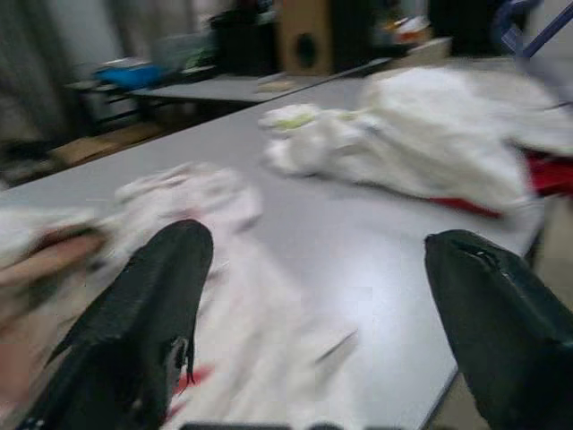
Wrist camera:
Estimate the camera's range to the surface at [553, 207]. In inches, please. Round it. That's 16 in.
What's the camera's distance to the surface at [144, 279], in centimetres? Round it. Looks like 7 cm.
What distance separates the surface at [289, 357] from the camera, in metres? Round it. 0.23 m or so.
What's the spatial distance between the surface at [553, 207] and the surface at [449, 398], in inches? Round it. They're about 12 in apart.
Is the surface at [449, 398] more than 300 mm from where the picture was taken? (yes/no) no
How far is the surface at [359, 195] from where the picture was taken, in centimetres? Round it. It's 46 cm away.
